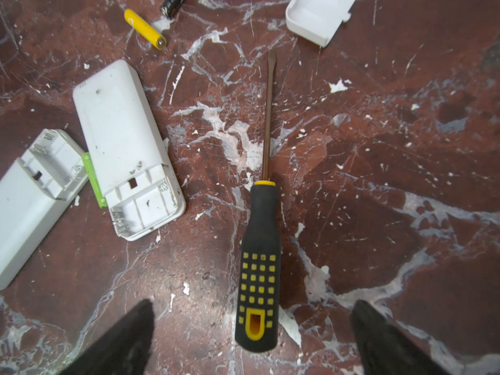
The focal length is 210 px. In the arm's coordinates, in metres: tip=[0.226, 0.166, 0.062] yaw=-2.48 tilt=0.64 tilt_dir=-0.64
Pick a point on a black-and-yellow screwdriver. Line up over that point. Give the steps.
Black-and-yellow screwdriver: pixel (261, 259)
Spot straight below the gripper: (256, 291)
Offset right in the picture ≈ 0.003 m
Offset up in the picture ≈ 0.017 m
Picture right, in the arm's axes = (cos(yaw), sin(yaw)) = (cos(-2.48), sin(-2.48)) = (-0.789, -0.614)
Picture up, in the arm's axes = (-sin(yaw), cos(yaw)) = (0.614, -0.789)
Move = offset right × picture right + offset up × picture up = 0.003 × (-0.789, -0.614) + 0.017 × (0.614, -0.789) = (0.008, -0.015) m
Target = tip + move = (0.226, 0.166) + (0.008, -0.015) = (0.234, 0.151) m
Length of the move = √(0.008² + (-0.015)²) = 0.017 m
Lined up to begin with (within 0.02 m)? 0.017 < 0.02, so yes
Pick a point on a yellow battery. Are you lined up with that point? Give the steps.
Yellow battery: pixel (146, 29)
Spot straight below the gripper: (256, 291)
Offset right in the picture ≈ -0.094 m
Offset up in the picture ≈ 0.186 m
Picture right, in the arm's axes = (cos(yaw), sin(yaw)) = (cos(-2.48), sin(-2.48)) = (-0.789, -0.614)
Picture up, in the arm's axes = (-sin(yaw), cos(yaw)) = (0.614, -0.789)
Move = offset right × picture right + offset up × picture up = -0.094 × (-0.789, -0.614) + 0.186 × (0.614, -0.789) = (0.188, -0.089) m
Target = tip + move = (0.226, 0.166) + (0.188, -0.089) = (0.414, 0.077) m
Length of the move = √(0.188² + (-0.089)²) = 0.208 m
Lined up (within 0.02 m)? 0.208 ≥ 0.02, so no
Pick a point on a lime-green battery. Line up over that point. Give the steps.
Lime-green battery: pixel (94, 180)
Spot straight below the gripper: (256, 291)
Offset right in the picture ≈ -0.131 m
Offset up in the picture ≈ 0.068 m
Picture right, in the arm's axes = (cos(yaw), sin(yaw)) = (cos(-2.48), sin(-2.48)) = (-0.789, -0.614)
Picture up, in the arm's axes = (-sin(yaw), cos(yaw)) = (0.614, -0.789)
Move = offset right × picture right + offset up × picture up = -0.131 × (-0.789, -0.614) + 0.068 × (0.614, -0.789) = (0.145, 0.027) m
Target = tip + move = (0.226, 0.166) + (0.145, 0.027) = (0.371, 0.193) m
Length of the move = √(0.145² + 0.027²) = 0.147 m
Lined up to begin with (within 0.02 m)? 0.147 ≥ 0.02, so no
